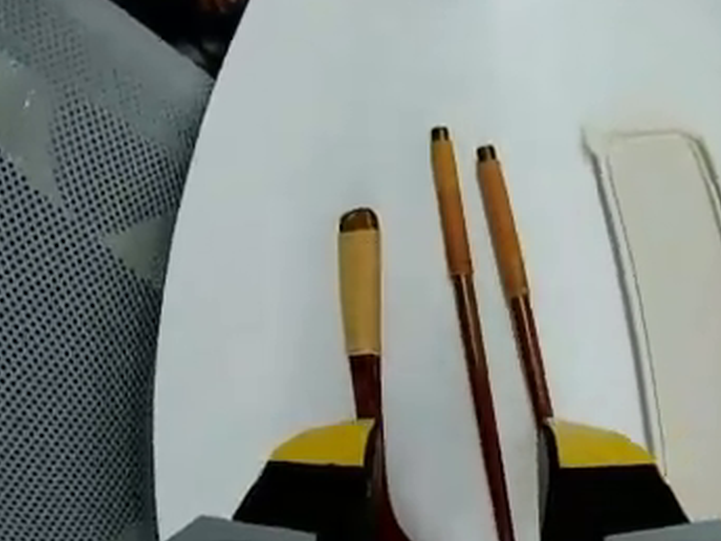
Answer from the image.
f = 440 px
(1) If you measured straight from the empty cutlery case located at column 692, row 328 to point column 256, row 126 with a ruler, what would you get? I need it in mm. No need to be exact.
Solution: 204 mm
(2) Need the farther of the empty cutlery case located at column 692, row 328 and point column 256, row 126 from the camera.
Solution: point column 256, row 126
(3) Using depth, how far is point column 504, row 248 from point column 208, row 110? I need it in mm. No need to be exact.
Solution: 160 mm
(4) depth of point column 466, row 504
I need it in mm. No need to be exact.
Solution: 136 mm
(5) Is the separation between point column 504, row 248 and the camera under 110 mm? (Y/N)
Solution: N
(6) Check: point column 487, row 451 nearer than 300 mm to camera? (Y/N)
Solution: Y
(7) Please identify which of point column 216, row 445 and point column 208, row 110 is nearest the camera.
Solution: point column 216, row 445
